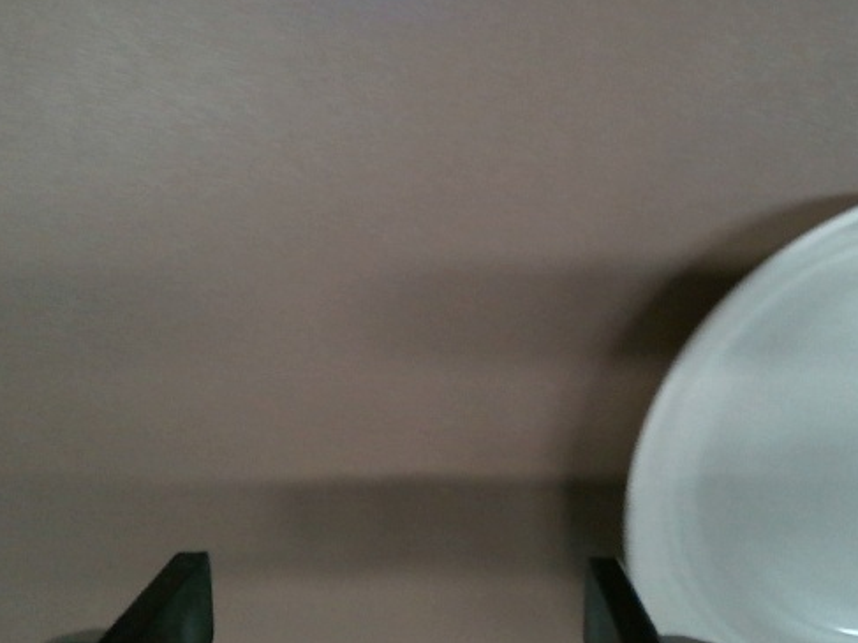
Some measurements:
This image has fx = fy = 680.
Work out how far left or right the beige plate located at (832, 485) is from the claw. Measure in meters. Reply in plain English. Centering the tool tip on the beige plate located at (832, 485) calls for a sideways translation of 0.14 m to the right.
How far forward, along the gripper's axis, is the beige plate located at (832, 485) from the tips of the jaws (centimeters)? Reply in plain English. Along where the gripper points, the separation between its tips and the beige plate located at (832, 485) is 6 cm.
